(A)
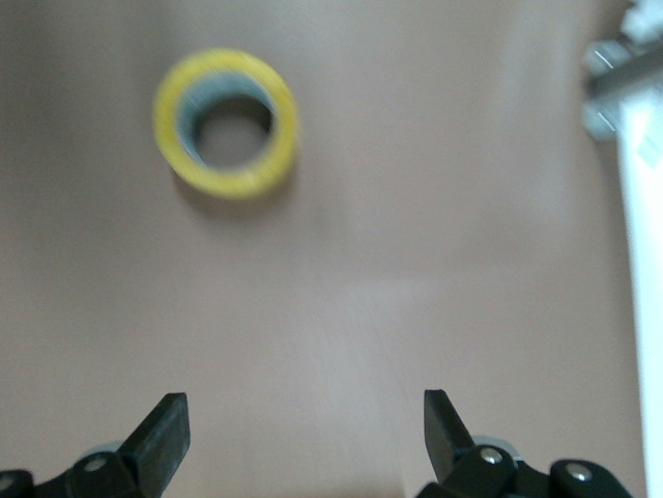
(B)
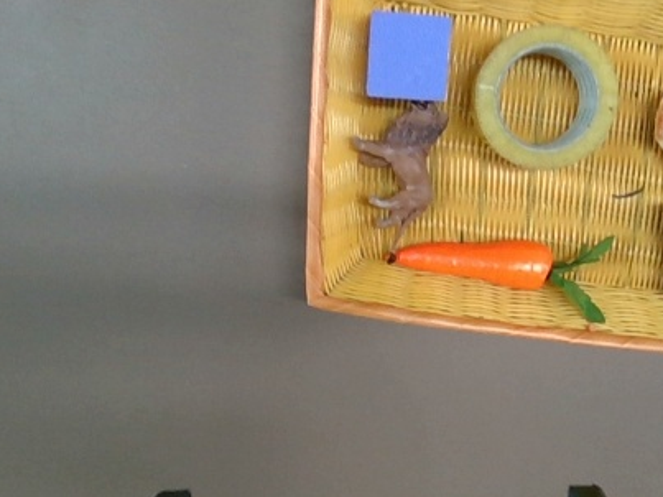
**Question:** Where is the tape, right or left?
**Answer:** Right.

